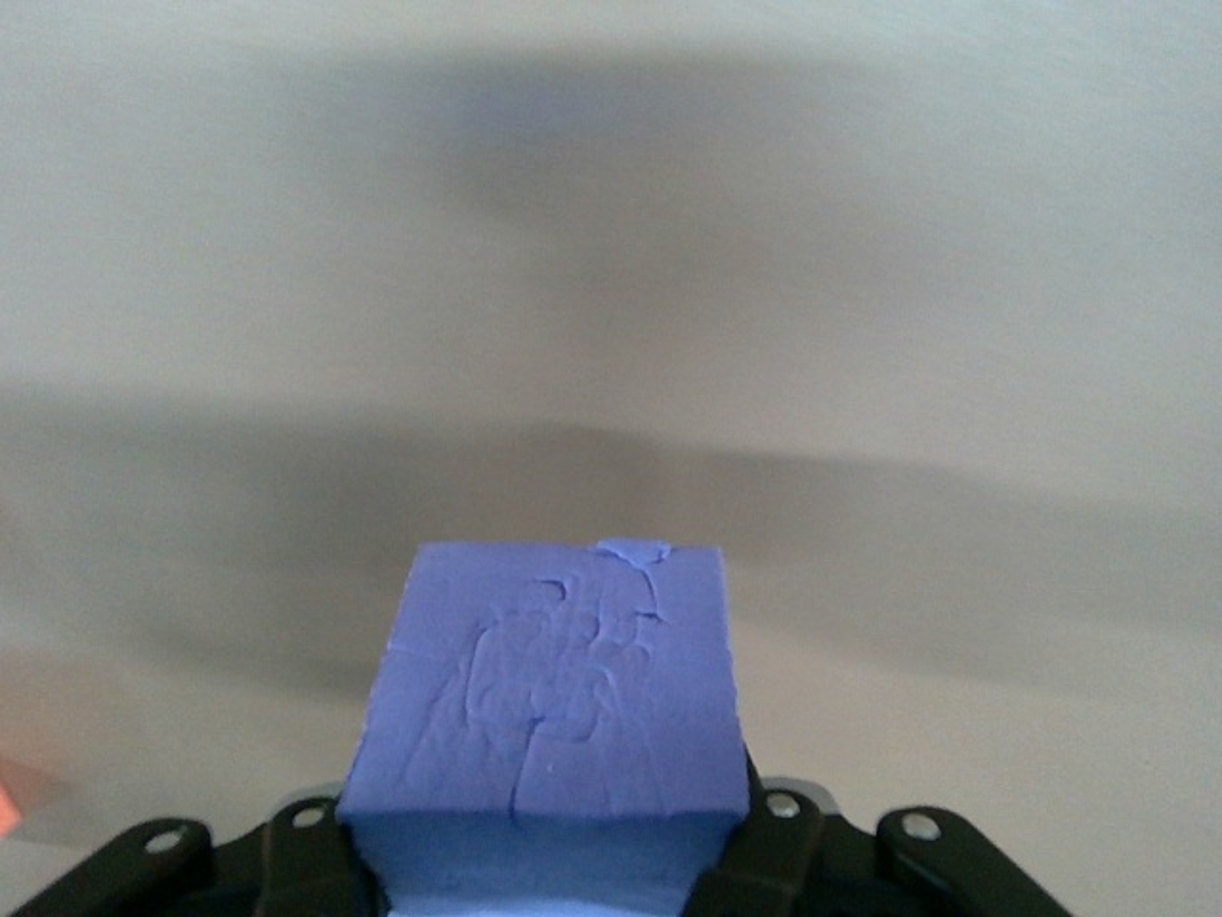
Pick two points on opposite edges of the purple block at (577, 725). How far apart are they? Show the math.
Real span: about 5.9 cm
Edge pixels: (368, 724), (738, 727)
Span in pixels = sqrt((738 - 368)^2 + (727 - 724)^2) = 370 px
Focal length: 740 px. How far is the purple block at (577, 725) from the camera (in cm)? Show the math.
Distance = focal length * real span / span in pixels = 740 * 5.9 / 370 = 11.8 cm
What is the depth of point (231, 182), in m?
0.206
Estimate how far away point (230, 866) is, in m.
0.107
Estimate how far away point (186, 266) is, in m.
0.222
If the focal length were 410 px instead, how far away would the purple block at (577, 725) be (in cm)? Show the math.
Distance = focal length * real span / span in pixels = 410 * 5.9 / 370 = 6.5 cm
